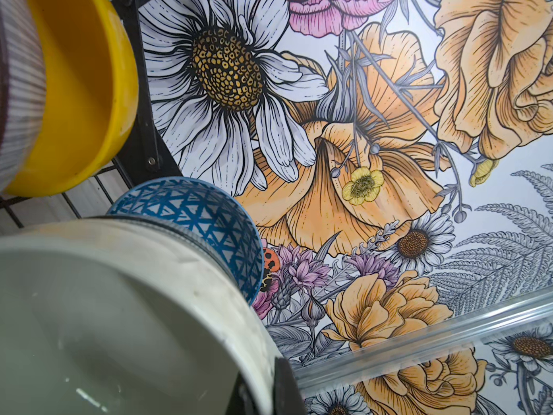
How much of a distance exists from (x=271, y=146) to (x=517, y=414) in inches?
21.25

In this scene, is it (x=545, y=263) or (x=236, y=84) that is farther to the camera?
(x=545, y=263)

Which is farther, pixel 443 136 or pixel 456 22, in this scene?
pixel 443 136

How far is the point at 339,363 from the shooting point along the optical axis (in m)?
0.560

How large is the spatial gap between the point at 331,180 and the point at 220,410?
36.0cm

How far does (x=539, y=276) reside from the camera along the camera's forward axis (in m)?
0.511

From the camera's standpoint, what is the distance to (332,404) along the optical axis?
52.7cm

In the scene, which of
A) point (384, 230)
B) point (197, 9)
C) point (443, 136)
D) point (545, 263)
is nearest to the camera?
point (197, 9)

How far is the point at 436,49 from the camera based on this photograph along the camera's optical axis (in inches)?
14.45

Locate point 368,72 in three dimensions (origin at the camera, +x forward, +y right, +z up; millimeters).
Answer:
(372, 123, 168)

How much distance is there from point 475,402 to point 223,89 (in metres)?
0.615

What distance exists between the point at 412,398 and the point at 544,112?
479 mm

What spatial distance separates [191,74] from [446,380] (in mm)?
640

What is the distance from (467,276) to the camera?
0.505 metres

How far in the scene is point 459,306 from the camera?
53.1 cm

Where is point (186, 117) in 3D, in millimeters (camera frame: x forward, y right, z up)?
(380, -129, 118)

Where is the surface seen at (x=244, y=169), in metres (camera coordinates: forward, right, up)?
(0.410, -0.050, 0.052)

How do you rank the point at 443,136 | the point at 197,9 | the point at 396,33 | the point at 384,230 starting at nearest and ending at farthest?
the point at 197,9 < the point at 396,33 < the point at 443,136 < the point at 384,230

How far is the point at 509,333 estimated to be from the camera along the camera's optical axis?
510 mm

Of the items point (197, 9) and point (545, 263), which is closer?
point (197, 9)

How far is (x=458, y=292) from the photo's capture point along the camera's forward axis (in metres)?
0.518

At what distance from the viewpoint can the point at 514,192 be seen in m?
0.449

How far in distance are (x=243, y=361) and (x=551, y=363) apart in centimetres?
63.7
